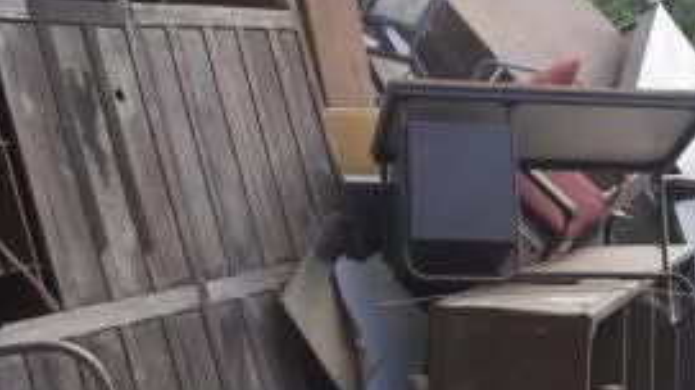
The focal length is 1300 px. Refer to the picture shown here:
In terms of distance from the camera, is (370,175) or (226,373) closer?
(226,373)

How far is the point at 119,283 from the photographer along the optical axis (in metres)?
3.68

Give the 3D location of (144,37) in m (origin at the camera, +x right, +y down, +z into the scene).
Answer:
(-0.63, -0.48, 4.06)

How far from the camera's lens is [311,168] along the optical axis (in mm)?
4556

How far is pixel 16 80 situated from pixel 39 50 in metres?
0.15

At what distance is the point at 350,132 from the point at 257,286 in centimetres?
109

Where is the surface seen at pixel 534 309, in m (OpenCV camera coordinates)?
(0.52, 0.32, 3.63)

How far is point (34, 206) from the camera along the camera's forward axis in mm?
3517

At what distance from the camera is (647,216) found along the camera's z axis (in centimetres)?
573

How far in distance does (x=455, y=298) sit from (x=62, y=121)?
4.16 feet

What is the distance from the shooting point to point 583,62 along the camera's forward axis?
7375mm

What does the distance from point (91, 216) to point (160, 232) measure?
27cm

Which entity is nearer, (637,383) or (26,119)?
(26,119)

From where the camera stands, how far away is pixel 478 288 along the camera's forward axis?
411 centimetres

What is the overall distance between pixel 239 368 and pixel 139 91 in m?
0.89

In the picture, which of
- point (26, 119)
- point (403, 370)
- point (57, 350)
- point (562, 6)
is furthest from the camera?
point (562, 6)

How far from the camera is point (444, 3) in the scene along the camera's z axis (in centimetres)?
721

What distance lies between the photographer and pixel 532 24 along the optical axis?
757 centimetres

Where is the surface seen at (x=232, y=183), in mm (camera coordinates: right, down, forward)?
(-371, -36, 4192)

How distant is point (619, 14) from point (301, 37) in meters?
9.15

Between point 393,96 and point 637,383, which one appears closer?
point 393,96

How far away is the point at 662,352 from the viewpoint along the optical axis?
4.85 metres

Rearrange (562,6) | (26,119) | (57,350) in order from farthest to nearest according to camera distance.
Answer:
(562,6) → (26,119) → (57,350)
